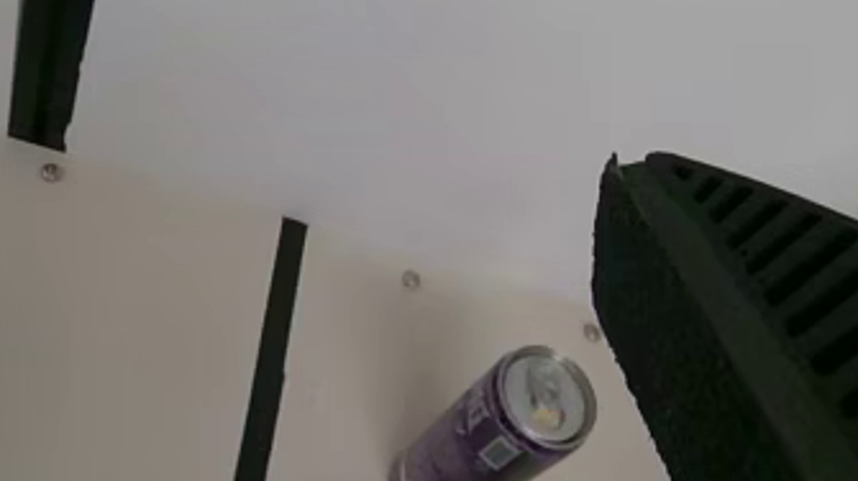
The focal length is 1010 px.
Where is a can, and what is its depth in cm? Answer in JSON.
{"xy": [523, 415], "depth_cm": 49.7}
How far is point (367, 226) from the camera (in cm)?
70.2
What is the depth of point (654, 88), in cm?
57.0
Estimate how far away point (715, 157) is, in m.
0.608
